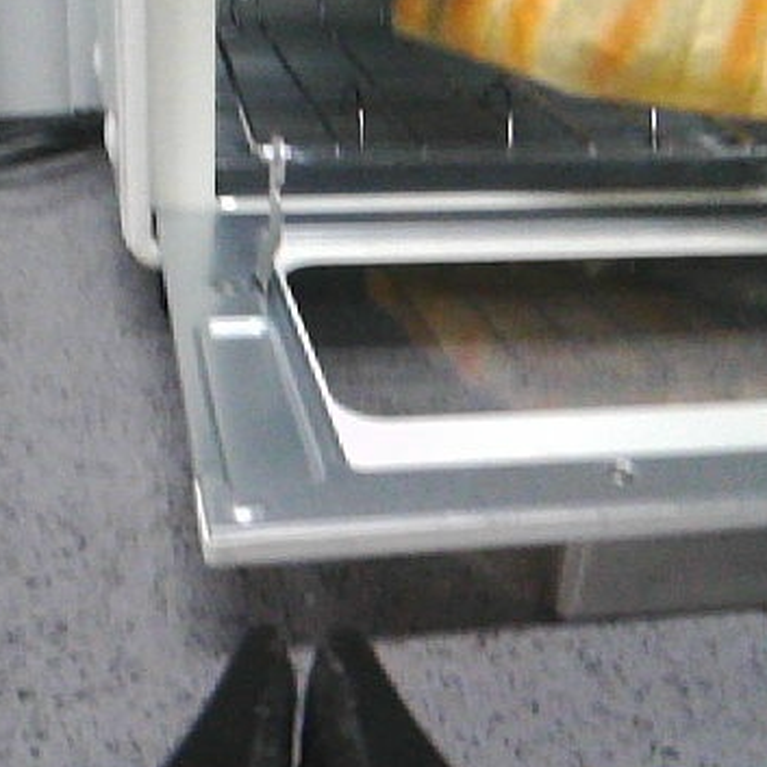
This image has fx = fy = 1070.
Operator: How much further along its pointing direction must the tool tip go to reach the level of the bread? Roughly is fine.
Robot: 209 millimetres.
Operator: Left/right offset of the bread with respect to the end effector? Roughly is fine.
Robot: Right by 100 millimetres.
Operator: Up or down from the gripper's aim in the wrist cam: how far to the bread? Roughly is fine.
Robot: Up by 67 millimetres.
